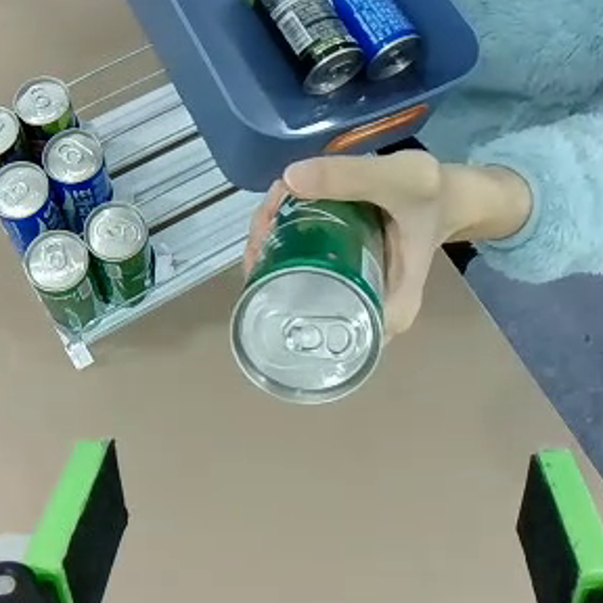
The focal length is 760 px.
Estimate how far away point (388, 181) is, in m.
0.344
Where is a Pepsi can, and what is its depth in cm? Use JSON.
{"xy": [375, 19], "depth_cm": 54.1}
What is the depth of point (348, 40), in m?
0.525
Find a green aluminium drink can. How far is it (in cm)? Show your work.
Pixel: (118, 229)
Opposite edges: (92, 259), (152, 248)
Size in pixels = sqrt((152 - 92)^2 + (259 - 248)^2) = 61 px
Real size ≈ 4.9 cm
Distance = focal length * real size / size in pixels = 760 * 4.9 / 61 = 61.0 cm
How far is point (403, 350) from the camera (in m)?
0.731
